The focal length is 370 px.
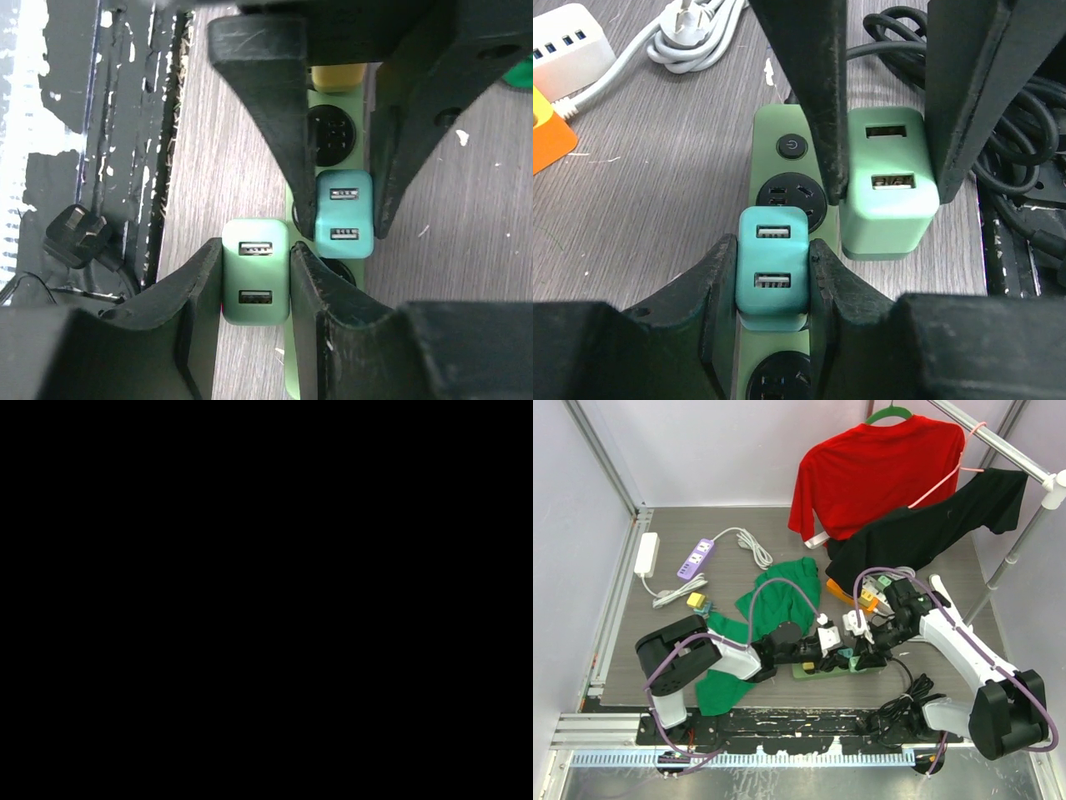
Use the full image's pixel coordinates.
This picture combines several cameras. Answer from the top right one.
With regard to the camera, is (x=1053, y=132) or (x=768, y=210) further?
(x=1053, y=132)

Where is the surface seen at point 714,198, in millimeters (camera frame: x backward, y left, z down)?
(-228, 53, -1)

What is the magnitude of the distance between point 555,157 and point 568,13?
0.110 meters

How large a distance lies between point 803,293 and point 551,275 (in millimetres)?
161

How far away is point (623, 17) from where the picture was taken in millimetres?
301

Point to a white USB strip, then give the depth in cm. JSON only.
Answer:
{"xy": [561, 45], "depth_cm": 24.0}

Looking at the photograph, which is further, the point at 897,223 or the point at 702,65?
the point at 702,65

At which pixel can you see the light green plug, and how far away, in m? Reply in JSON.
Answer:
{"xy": [889, 181], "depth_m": 0.110}

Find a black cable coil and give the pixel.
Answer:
[1046,105]

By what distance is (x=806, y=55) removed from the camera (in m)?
0.074

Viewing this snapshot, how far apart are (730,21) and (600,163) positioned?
0.147 metres

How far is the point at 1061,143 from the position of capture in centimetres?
23.8

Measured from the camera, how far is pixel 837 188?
0.109 metres

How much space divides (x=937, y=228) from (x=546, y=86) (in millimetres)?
277

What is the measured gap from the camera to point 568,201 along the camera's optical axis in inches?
8.67

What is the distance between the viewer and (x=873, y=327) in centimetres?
4.4

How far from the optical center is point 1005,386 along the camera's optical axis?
0.103ft

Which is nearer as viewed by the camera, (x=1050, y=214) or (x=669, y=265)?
(x=669, y=265)

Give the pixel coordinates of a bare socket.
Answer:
(791, 195)

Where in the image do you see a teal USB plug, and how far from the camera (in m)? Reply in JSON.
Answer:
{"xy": [772, 271], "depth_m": 0.124}

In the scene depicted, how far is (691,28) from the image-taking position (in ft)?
0.838

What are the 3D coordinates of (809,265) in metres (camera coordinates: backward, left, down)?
(-0.124, -0.003, 0.022)
